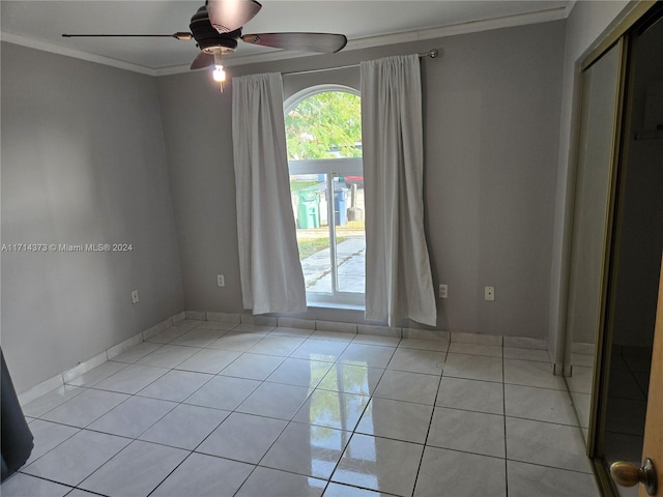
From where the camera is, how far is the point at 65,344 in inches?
121

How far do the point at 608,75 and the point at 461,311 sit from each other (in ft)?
6.41

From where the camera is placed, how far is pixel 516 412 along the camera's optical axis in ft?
8.04

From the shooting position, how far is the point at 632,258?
1.73 m

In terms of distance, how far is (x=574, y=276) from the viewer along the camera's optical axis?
251 cm

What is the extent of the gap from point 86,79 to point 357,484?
332 cm

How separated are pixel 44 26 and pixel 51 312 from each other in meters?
1.87

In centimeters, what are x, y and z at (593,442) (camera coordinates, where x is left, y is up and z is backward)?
(-125, -93, -201)

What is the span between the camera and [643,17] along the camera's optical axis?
1.48m

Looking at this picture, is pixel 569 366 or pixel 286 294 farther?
pixel 286 294

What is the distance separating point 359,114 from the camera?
11.2ft

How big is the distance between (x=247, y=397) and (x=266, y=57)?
262 centimetres

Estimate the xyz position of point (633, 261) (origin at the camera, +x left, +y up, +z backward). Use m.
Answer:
(-1.24, -0.05, -1.72)

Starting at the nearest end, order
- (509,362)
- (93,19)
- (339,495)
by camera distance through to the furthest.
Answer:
(339,495) < (93,19) < (509,362)

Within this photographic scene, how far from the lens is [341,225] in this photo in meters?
3.71

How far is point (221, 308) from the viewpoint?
412cm

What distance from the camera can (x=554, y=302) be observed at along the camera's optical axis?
2928 millimetres

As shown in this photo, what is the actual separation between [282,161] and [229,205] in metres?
0.71

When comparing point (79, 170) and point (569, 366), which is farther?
point (79, 170)

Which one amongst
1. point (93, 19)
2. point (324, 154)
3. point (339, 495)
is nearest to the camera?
point (339, 495)

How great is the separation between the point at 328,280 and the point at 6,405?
96.4 inches

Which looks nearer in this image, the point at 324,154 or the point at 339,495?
the point at 339,495

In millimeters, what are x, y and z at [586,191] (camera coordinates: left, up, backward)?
(-1395, 314, -2293)
